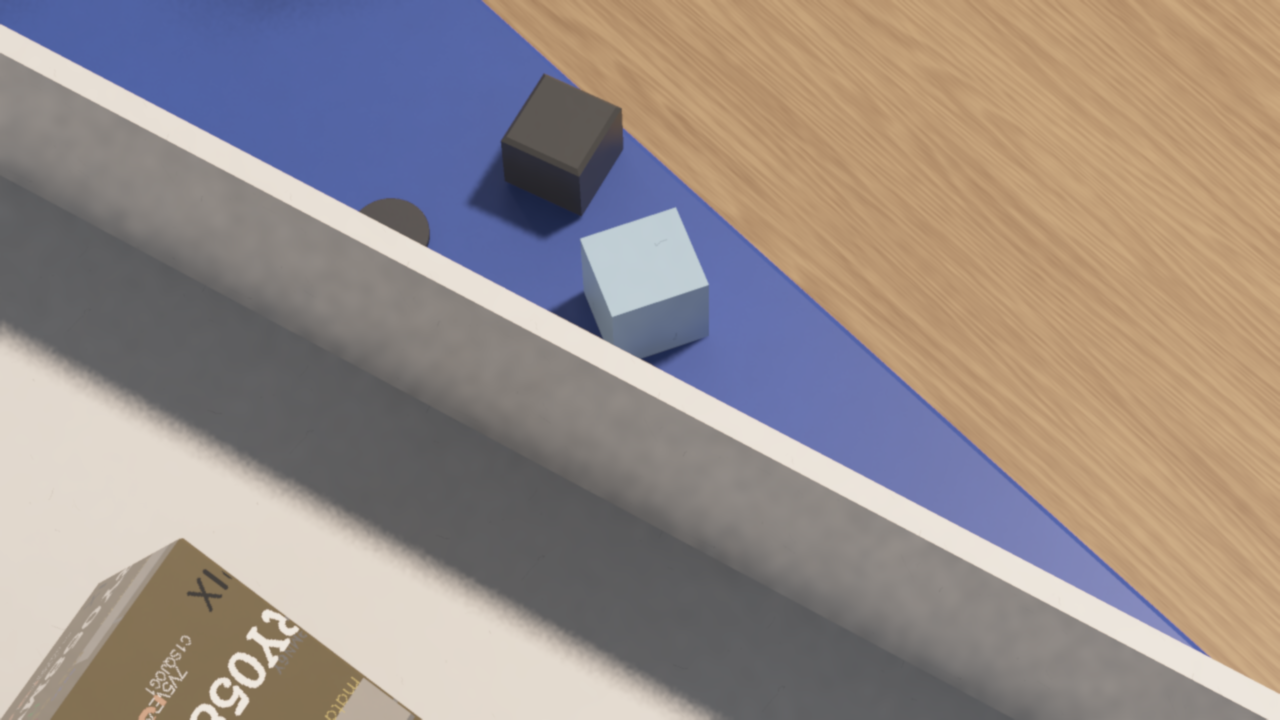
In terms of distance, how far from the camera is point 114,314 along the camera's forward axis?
0.898m

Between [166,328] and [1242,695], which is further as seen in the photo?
[166,328]

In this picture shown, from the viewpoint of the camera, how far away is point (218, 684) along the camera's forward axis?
76.0 centimetres

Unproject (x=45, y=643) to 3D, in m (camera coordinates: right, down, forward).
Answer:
(-0.143, 0.068, 0.857)

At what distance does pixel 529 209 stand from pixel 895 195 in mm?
1095

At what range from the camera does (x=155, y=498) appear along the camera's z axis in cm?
87.4

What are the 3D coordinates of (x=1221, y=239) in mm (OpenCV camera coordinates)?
(324, -67, 1979)

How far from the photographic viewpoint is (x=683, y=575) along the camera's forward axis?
2.829 ft

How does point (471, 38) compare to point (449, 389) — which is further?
point (471, 38)

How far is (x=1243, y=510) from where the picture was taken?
6.245 ft

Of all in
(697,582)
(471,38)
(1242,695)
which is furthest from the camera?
(471,38)

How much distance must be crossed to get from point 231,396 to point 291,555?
4.7 cm

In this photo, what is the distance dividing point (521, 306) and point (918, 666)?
0.131 meters

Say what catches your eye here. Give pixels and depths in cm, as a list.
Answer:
- block (646, 285): 87.4 cm

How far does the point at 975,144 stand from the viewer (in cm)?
201.0

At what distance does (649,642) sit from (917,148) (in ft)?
3.872

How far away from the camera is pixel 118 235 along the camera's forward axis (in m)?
0.906

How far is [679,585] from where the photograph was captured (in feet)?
2.825
